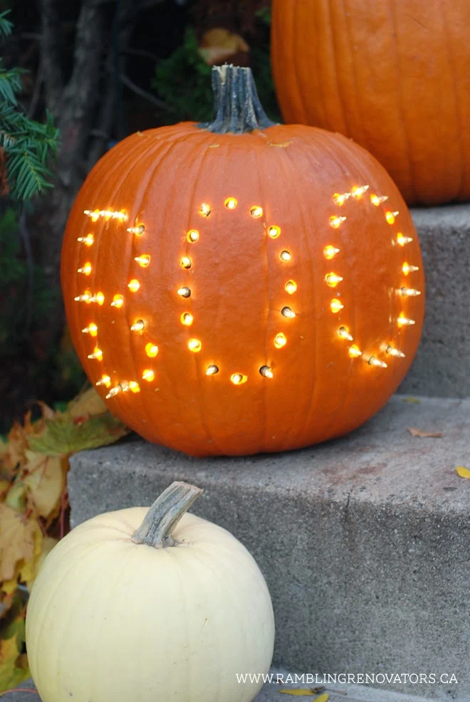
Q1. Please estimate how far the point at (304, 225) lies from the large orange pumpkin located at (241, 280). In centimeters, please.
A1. Straight line: 7.5 centimetres.

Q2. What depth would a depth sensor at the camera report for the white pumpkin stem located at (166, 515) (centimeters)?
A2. Close to 97.9 centimetres.

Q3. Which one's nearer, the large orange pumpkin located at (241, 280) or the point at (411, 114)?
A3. The large orange pumpkin located at (241, 280) is closer to the camera.

